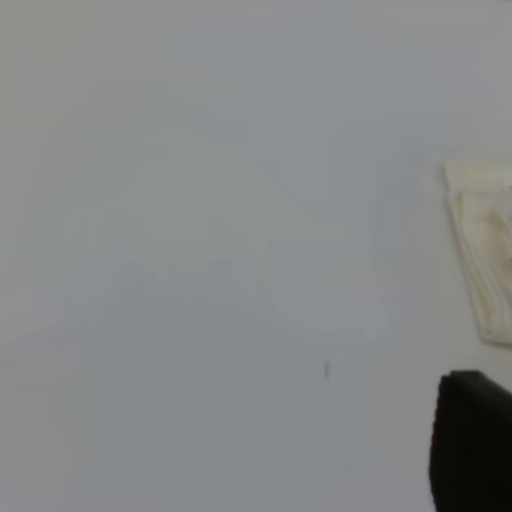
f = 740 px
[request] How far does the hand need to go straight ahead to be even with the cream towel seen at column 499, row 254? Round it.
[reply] 30 cm along the approach axis.
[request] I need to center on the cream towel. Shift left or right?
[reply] Right, that's it.
